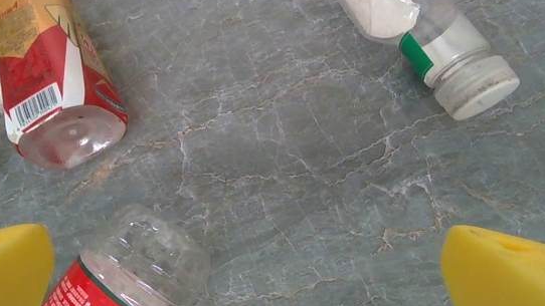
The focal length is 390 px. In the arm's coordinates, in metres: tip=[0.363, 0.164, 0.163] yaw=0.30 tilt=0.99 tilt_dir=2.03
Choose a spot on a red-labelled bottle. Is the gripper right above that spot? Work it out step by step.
Red-labelled bottle: pixel (122, 285)
Where the gripper would land: (308, 286)
Offset right in the picture ≈ -0.082 m
Offset up in the picture ≈ -0.003 m
Picture right, in the arm's axes = (cos(yaw), sin(yaw)) = (cos(0.30), sin(0.30)) = (0.955, 0.296)
Picture up, in the arm's axes = (-sin(yaw), cos(yaw)) = (-0.296, 0.955)
Move = offset right * picture right + offset up * picture up = -0.082 * (0.955, 0.296) + (-0.003) * (-0.296, 0.955) = (-0.077, -0.027) m
Target = tip + move = (0.363, 0.164) + (-0.077, -0.027) = (0.286, 0.137) m
Length of the move = sqrt((-0.077)^2 + (-0.027)^2) = 0.082 m
Lined up (within 0.02 m)? 0.082 >= 0.02, so no
